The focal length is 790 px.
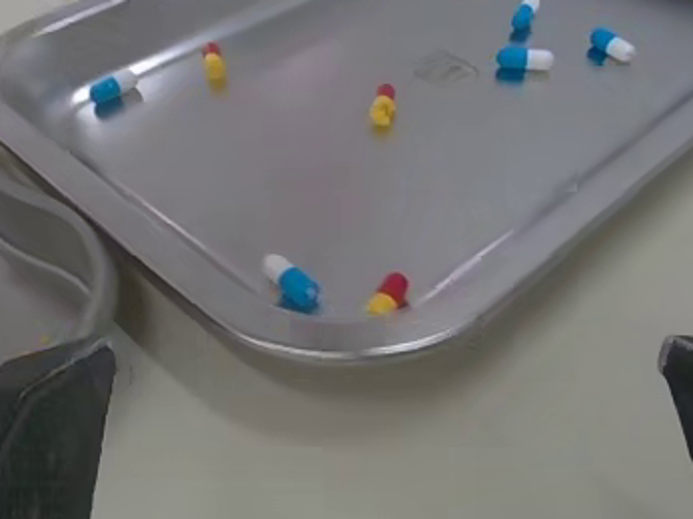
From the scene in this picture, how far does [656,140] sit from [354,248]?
9.3 cm

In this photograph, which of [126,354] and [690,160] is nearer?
[126,354]

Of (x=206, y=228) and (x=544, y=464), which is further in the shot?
(x=206, y=228)

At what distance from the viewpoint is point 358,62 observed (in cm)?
30.8

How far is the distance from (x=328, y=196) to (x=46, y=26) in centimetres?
13.2

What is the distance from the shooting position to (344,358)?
16.9 centimetres

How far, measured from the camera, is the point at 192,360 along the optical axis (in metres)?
0.203

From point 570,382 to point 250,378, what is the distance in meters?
0.080

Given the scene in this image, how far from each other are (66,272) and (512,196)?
0.135m

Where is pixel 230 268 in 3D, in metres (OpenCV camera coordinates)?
(-0.033, 0.003, 0.224)

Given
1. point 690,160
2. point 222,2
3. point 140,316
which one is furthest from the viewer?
point 222,2

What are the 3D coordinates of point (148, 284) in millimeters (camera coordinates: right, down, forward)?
(-56, 7, 223)

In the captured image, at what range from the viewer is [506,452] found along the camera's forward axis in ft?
0.599

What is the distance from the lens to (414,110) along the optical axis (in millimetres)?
283

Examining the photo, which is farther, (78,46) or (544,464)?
(78,46)

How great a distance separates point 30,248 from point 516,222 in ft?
0.472

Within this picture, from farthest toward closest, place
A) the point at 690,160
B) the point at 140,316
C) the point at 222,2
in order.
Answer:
1. the point at 222,2
2. the point at 690,160
3. the point at 140,316

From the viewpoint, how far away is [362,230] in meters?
0.236

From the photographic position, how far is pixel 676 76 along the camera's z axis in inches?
11.63

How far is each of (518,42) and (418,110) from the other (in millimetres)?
63

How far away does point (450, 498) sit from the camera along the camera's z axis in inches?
6.85

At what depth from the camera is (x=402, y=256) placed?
0.227 meters

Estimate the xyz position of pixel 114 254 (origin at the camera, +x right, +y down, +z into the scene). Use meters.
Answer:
(-0.067, -0.001, 0.226)
